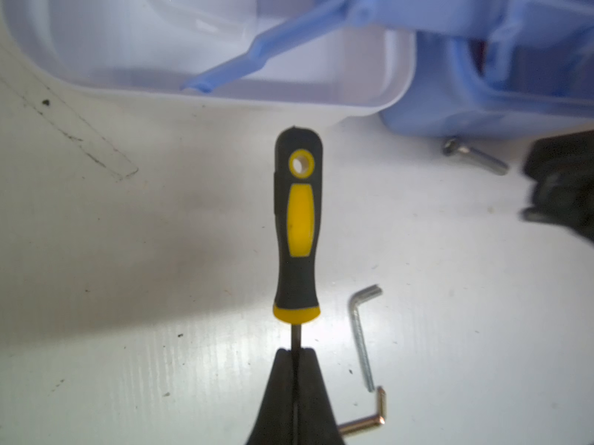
depth order point [540, 365] vs point [476, 18] - farther: Point [540, 365].
Distance (point [588, 337], point [395, 167]): 25.6 cm.
camera depth of point [395, 167]: 18.3 cm.
point [88, 410] camera distance: 13.6 cm.
point [386, 89] / point [52, 85] distance: 17.3 cm.
